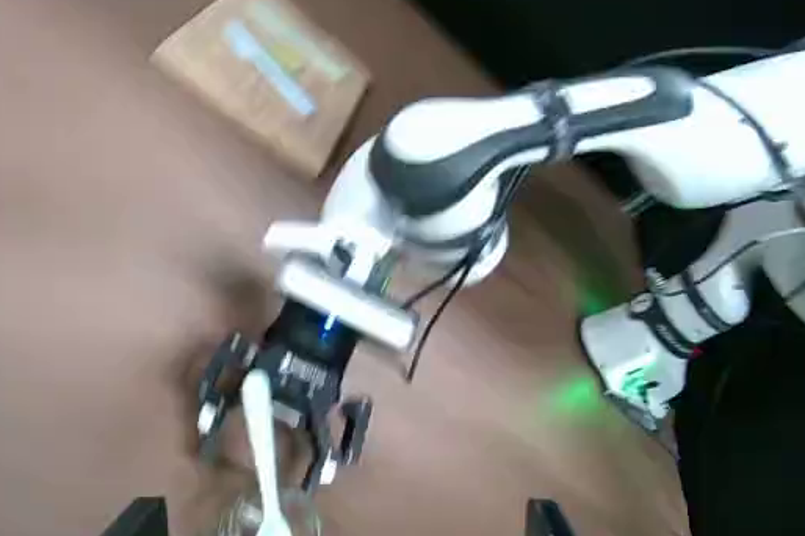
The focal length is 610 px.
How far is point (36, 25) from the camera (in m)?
0.620
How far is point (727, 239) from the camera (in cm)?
86.0
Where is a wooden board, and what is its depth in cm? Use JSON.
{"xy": [249, 55], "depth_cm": 80.2}
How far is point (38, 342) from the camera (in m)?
0.461
